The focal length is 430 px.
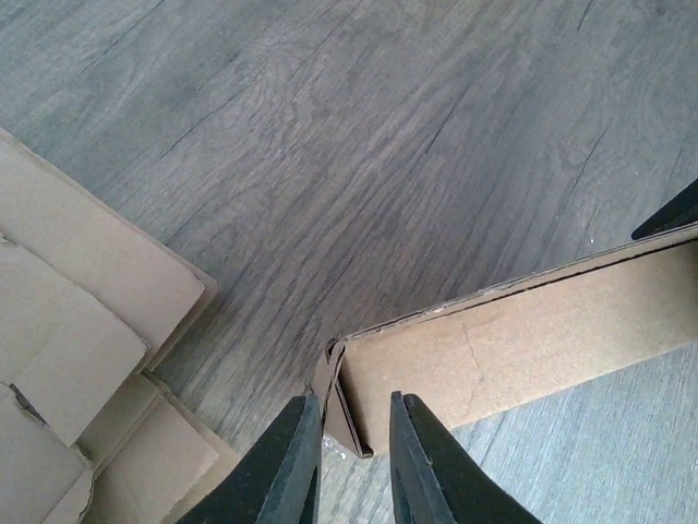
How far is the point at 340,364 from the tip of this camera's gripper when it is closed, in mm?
21

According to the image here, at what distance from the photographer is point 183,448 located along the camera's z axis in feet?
0.632

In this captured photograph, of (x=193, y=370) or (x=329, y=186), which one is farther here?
(x=329, y=186)

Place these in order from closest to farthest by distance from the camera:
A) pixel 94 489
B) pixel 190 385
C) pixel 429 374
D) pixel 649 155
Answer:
pixel 429 374, pixel 94 489, pixel 190 385, pixel 649 155

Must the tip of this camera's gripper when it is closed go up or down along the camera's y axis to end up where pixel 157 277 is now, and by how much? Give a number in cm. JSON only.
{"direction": "up", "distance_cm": 2.8}

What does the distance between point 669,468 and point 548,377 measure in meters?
0.199

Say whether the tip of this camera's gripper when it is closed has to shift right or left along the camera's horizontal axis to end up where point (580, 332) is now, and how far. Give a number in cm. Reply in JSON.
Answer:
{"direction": "right", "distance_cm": 6.7}

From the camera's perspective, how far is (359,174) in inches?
11.36

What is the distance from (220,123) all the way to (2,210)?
5.43 inches

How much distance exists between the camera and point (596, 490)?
0.779 feet

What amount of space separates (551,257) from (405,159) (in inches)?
4.64

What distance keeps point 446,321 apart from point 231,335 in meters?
0.160

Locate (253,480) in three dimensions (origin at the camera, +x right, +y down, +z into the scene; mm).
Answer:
(-14, 30, 58)

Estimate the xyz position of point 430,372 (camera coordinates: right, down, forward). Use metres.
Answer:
(0.021, 0.029, 0.117)

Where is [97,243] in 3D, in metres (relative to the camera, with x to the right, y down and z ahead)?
(-0.148, -0.013, 0.245)

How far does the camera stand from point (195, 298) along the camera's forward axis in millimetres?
221

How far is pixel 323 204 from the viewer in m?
0.278

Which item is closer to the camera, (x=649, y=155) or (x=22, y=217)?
(x=22, y=217)

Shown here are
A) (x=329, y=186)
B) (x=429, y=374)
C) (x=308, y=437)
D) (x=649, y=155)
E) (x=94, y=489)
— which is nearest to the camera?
(x=308, y=437)

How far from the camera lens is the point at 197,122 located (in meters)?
0.289

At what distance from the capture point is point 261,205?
273mm

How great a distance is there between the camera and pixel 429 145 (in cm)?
30.2

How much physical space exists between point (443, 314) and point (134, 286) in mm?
184

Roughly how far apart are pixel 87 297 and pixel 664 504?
0.343 metres

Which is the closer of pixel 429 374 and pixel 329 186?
pixel 429 374

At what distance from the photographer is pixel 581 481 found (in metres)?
0.238

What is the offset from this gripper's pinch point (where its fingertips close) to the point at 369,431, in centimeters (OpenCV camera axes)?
(0.4, 0.9, 1.7)
